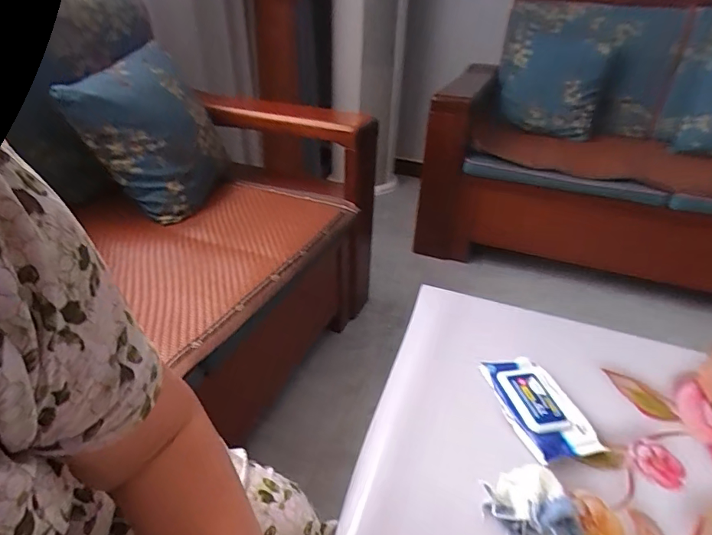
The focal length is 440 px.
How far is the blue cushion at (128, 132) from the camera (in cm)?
105.3
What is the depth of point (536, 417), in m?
0.550
